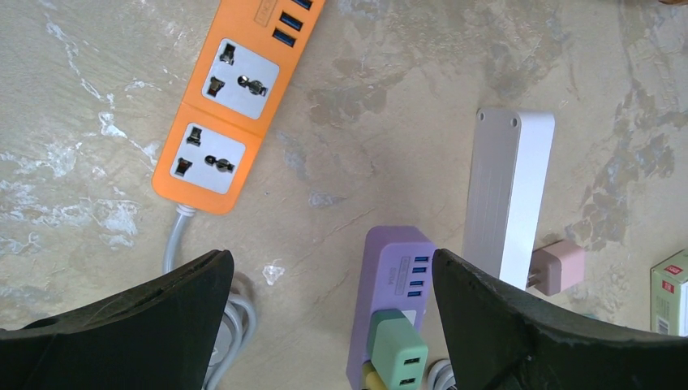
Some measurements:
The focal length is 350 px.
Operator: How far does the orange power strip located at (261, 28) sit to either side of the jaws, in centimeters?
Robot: left: 4.0 cm
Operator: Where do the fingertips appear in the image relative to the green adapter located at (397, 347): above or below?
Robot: above
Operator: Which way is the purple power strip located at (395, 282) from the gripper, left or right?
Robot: right
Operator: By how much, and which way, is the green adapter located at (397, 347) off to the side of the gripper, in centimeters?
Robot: right: 4.1 cm
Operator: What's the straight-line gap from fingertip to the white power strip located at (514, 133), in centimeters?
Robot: 17.0 cm
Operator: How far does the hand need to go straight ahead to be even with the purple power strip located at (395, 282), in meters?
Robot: 0.053 m
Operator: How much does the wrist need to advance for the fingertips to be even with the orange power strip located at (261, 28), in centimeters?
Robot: 11.4 cm
